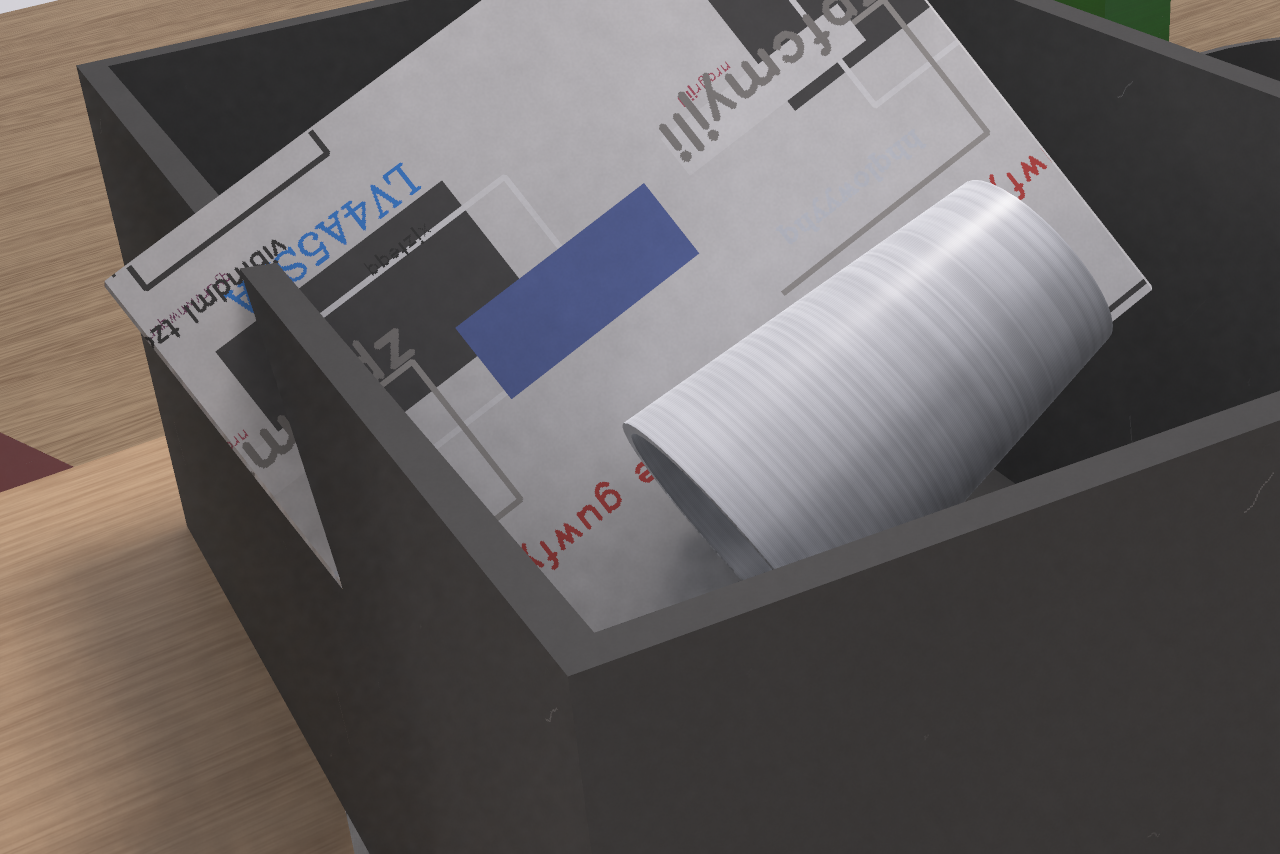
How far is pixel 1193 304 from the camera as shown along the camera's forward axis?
534mm

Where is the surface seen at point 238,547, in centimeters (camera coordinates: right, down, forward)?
(-12.1, 3.6, 57.8)

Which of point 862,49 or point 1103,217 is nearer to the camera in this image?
point 862,49

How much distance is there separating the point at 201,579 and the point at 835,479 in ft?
1.062

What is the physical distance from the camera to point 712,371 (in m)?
0.408

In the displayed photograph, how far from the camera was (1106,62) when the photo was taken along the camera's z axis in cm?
53.9

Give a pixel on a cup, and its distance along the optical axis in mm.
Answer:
(878, 386), 393 mm

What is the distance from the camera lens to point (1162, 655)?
35.3 cm

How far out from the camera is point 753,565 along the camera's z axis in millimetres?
445

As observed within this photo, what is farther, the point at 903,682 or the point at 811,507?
the point at 811,507

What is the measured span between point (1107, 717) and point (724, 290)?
14.9 centimetres

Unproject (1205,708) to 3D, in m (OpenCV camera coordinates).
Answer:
(0.108, 0.054, 0.364)

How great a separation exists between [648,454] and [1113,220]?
19.4 centimetres

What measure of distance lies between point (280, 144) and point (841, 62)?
238 mm

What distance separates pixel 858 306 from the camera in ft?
1.321

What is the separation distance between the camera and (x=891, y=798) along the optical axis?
0.336m

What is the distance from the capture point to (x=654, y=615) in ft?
1.001

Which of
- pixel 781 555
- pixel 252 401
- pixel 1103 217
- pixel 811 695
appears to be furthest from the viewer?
pixel 1103 217
